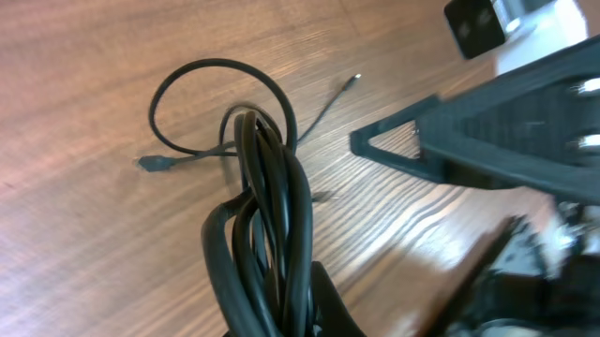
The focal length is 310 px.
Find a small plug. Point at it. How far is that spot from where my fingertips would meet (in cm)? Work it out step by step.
Where the fingertips would meet: at (297, 276), depth ≈ 9.5 cm
Small plug: at (153, 163), depth ≈ 28.0 cm
Forward = object depth - fingertip depth = 28.0 - 9.5 = 18.5 cm
Right of the fingertips ≈ -13.5 cm
Down from the fingertips ≈ -3.9 cm
Distance = sqrt(forward^2 + right^2 + down^2) = sqrt(18.5^2 + (-13.5)^2 + (-3.9)^2) = 23.2 cm
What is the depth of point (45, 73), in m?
0.261
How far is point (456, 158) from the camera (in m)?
0.123
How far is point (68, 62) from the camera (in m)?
0.270
